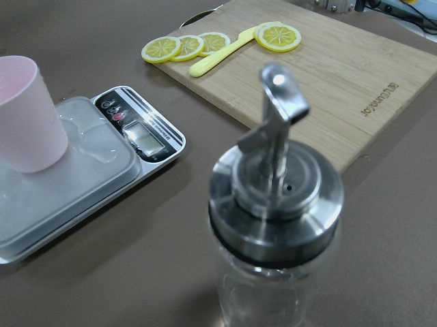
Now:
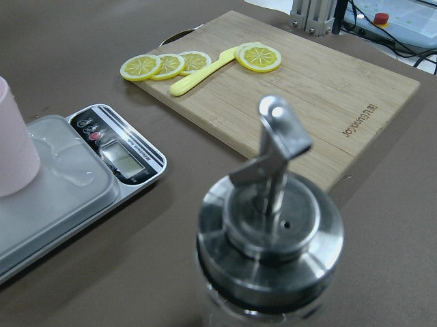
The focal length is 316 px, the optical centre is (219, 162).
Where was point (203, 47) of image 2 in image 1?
[223, 28]
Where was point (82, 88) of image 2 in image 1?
[105, 71]
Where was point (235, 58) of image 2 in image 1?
[254, 38]
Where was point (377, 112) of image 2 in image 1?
[398, 90]
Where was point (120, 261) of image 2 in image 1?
[142, 233]
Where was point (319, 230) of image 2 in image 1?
[320, 193]
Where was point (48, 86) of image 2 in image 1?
[74, 69]
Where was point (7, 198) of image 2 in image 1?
[38, 173]
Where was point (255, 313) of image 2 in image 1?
[262, 269]
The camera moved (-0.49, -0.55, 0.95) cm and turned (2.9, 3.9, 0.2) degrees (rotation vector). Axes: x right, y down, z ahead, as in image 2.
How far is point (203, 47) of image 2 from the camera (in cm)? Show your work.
In image 1: (223, 28)
Lens distortion: small
With the camera's turn undone = (223, 28) rotated by (-2.9, -3.9, -0.2) degrees = (201, 46)
Parallax in x = 201 - 203 = -2 px, too small to triangulate
Depth by eye ≈ 47.3 cm
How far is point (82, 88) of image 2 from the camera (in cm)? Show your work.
In image 1: (105, 71)
Lens distortion: small
With the camera's turn undone = (105, 71) rotated by (-2.9, -3.9, -0.2) degrees = (81, 86)
Parallax in y = 86 - 88 = -2 px, too small to triangulate
Depth by eye ≈ 44.2 cm
